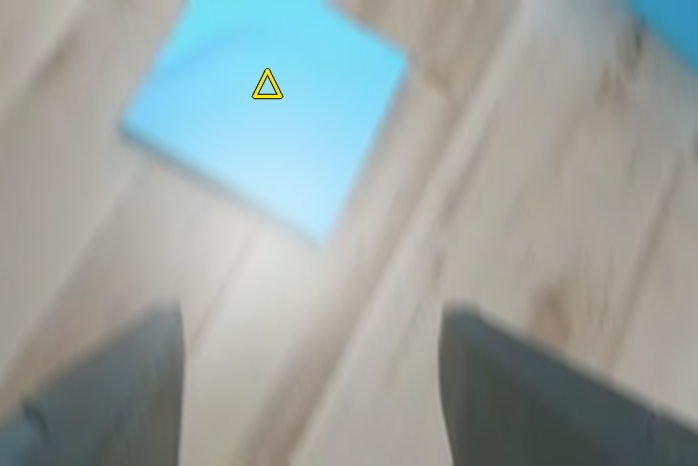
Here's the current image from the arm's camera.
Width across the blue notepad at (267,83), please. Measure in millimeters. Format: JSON {"result_mm": 77}
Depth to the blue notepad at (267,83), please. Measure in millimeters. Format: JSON {"result_mm": 263}
